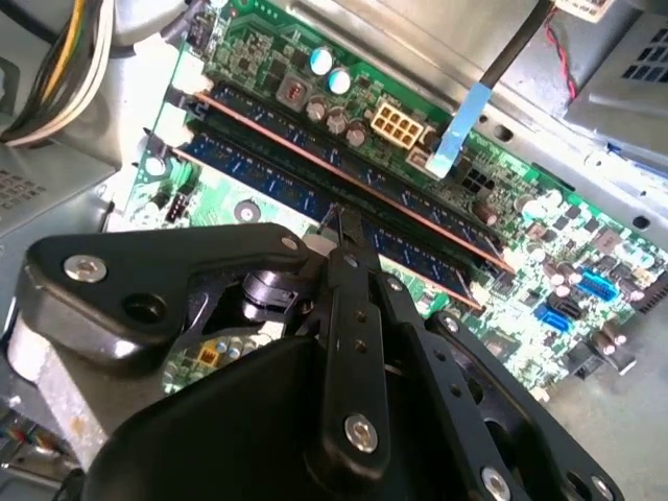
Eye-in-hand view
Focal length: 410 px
What's the camera depth reading for the point at column 650, row 448, in inches? Digits only.
6.9
Could you estimate how far the point at column 297, row 40 is from the camera, in inches? Digits only.
6.0
Is it the case that the point at column 511, row 418 is closer to the camera than the point at column 279, row 217?
Yes.
Tell me the distance from the viewpoint to the point at column 504, row 484. Measure in inches. Digits only.
2.5
If you measured straight from the point at column 173, row 224 to the point at column 504, row 484 with a ruler, what would you get, in inches? Digits only.
6.6
does the camera sit more than 2 inches from the point at column 457, row 449
Yes.
The point at column 173, row 224 is how far from the camera, in inches? Digits only.
7.4
How far apart, point to point, are the point at column 457, row 449 and the point at column 511, row 418, in inches? Digits only.
1.3
